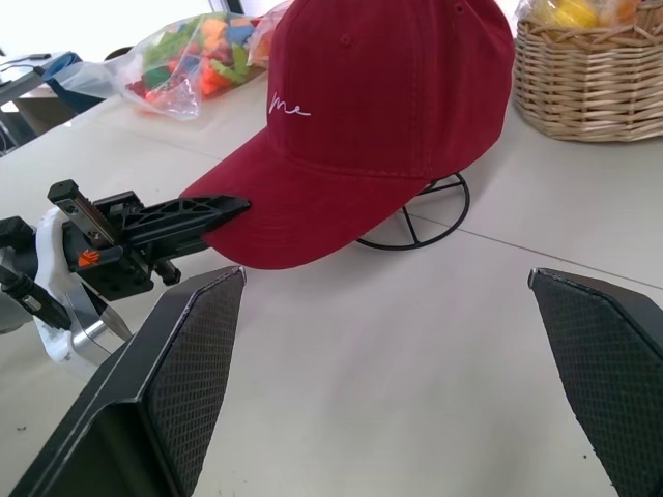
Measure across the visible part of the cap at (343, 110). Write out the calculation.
True span ≈ 14.5 cm
Edges: (283, 18), (404, 203)
Apparent span = √((404 − 283)² + (203 − 18)²) = 221 px
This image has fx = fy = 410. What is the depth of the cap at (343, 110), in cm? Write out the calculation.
Distance = focal length × true span / apparent span = 410 × 14.5 / 221 = 26.9 cm
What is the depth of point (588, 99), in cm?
38.4
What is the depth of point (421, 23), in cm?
24.7
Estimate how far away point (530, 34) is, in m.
0.401
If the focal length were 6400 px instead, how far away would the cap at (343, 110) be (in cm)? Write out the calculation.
Distance = focal length × true span / apparent span = 6400 × 14.5 / 221 = 419.9 cm
